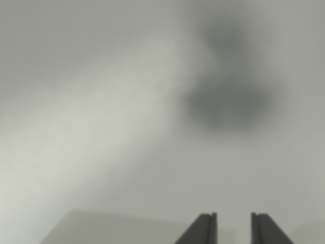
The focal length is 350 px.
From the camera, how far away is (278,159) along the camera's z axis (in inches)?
6.85

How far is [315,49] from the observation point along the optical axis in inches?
6.27

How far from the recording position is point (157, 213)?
192 mm

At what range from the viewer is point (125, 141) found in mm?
187

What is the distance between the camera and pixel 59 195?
199 mm
